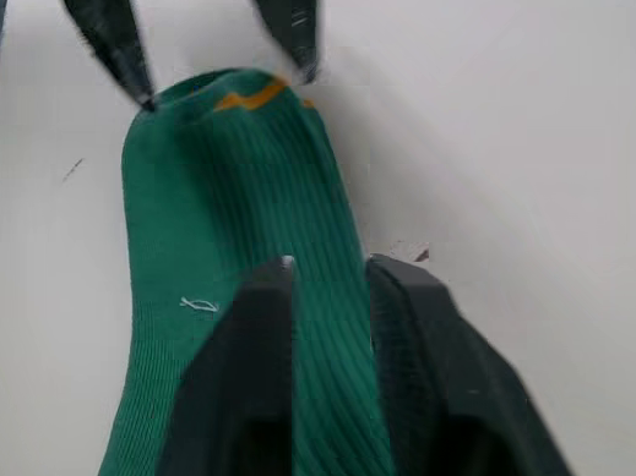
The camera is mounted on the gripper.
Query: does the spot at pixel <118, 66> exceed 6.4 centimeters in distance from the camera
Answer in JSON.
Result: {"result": true}
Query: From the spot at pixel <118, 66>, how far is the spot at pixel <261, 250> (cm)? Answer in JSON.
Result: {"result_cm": 7.1}
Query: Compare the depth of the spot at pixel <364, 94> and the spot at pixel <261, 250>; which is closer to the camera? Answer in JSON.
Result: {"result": "spot at pixel <261, 250>"}
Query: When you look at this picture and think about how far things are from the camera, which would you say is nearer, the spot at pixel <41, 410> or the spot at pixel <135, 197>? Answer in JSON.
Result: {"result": "spot at pixel <41, 410>"}
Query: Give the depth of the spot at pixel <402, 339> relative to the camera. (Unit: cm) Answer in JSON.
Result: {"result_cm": 7.3}
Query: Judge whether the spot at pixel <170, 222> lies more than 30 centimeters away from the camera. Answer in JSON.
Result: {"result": false}
